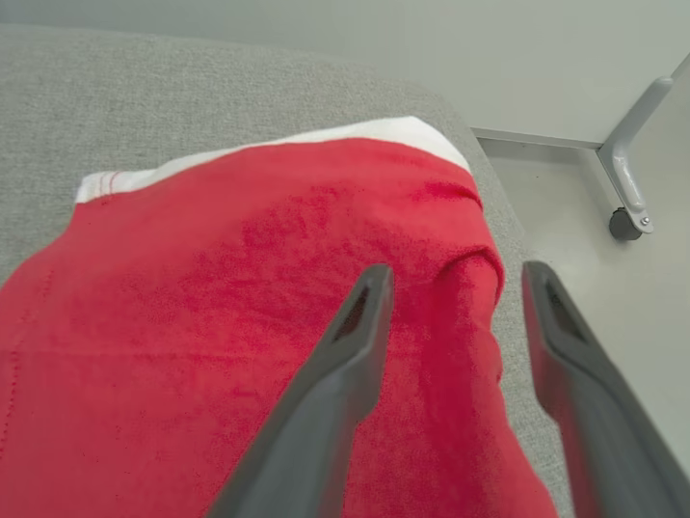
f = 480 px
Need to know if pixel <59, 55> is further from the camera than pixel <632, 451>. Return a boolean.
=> true
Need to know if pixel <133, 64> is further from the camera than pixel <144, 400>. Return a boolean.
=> true
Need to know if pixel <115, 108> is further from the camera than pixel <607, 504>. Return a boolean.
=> true
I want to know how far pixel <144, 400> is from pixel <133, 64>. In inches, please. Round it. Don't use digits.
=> nine inches
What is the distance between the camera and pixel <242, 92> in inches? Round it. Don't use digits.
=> twelve inches
